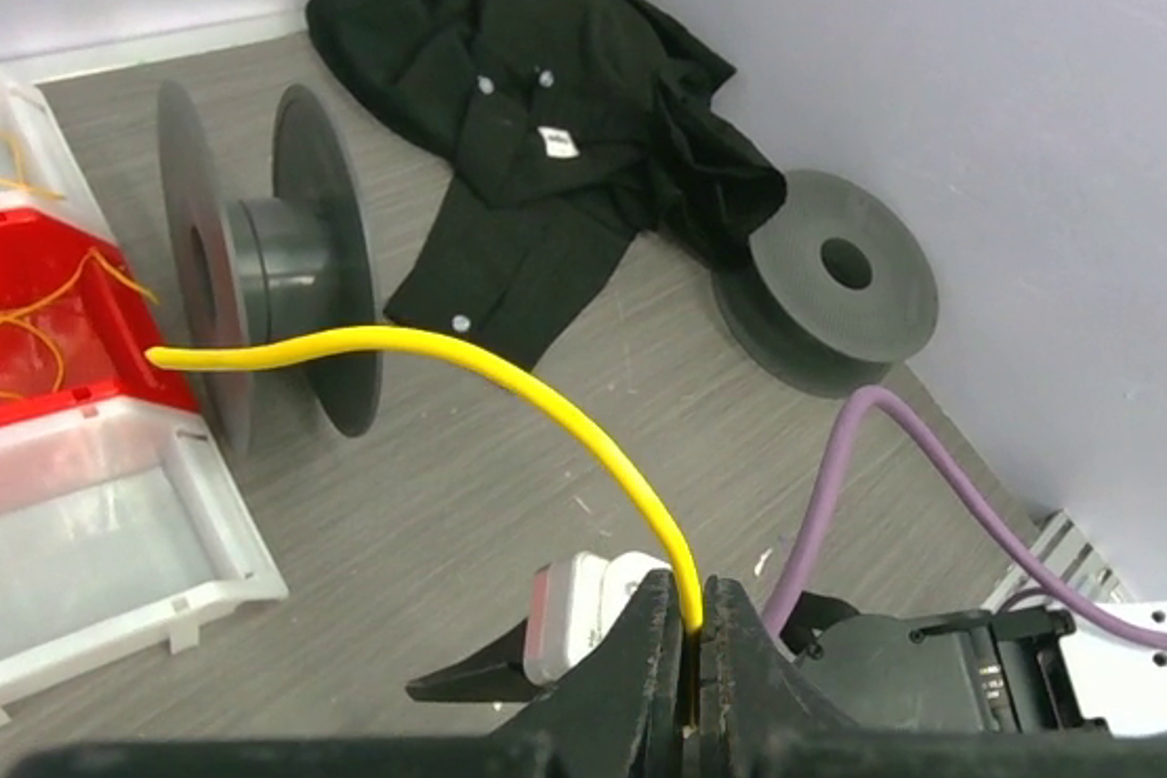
the spool at 829,305_width = 17.3cm
sensor-to-spool at 829,305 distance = 76.4cm
